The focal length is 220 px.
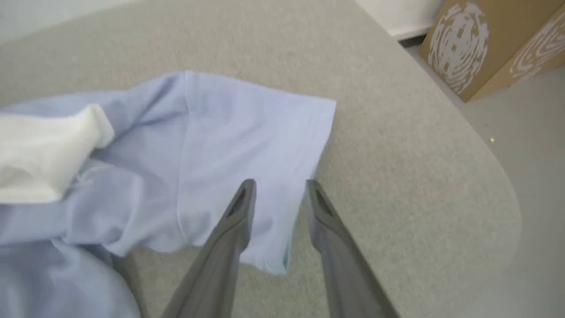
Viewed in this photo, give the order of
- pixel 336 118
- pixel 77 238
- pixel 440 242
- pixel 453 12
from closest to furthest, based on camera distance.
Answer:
pixel 77 238 → pixel 440 242 → pixel 336 118 → pixel 453 12

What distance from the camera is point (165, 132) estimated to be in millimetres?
185

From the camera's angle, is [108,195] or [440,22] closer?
[108,195]

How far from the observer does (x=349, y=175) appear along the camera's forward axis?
186 millimetres

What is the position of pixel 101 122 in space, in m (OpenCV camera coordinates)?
(-0.138, -0.039, 0.162)

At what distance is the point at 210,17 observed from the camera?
0.28m

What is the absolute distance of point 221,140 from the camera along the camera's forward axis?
0.603ft

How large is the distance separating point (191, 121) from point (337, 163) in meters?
0.13

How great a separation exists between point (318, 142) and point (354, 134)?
0.04 metres

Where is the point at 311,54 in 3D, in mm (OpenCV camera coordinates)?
(32, -138, 249)

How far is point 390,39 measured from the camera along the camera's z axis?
27.1 cm

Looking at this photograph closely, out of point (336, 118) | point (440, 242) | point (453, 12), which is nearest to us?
point (440, 242)

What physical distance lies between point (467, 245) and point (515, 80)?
770mm

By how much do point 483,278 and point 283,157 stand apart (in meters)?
0.17

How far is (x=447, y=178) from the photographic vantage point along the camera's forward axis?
0.611 feet

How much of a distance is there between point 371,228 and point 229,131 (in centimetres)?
14.0

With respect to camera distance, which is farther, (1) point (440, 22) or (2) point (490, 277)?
(1) point (440, 22)

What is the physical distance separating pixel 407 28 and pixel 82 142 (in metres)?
0.84

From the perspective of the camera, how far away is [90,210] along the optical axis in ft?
0.47

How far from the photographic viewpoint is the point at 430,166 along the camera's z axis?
7.52 inches

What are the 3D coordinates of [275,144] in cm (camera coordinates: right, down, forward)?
(-0.7, -2.5, 18.2)

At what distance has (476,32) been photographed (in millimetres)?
530

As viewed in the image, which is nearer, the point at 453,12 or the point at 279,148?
the point at 279,148
